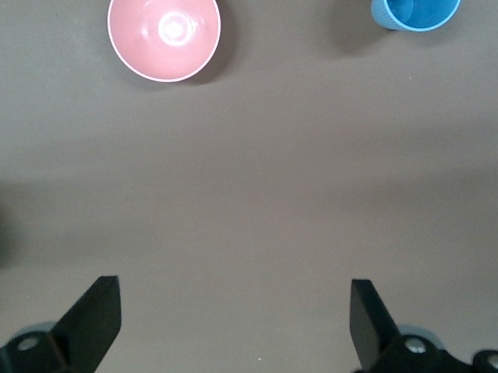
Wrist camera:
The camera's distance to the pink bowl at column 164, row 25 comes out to 505 millimetres.
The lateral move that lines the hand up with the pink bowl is 115 millimetres left.
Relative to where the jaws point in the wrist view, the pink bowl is 172 millimetres up.
